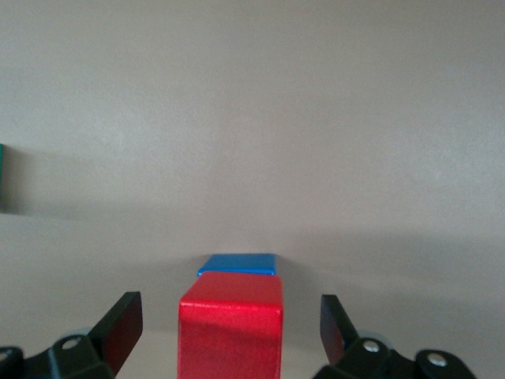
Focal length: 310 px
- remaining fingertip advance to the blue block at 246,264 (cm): 4.9
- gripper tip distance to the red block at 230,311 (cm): 2.4
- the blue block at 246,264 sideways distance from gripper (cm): right 0.6
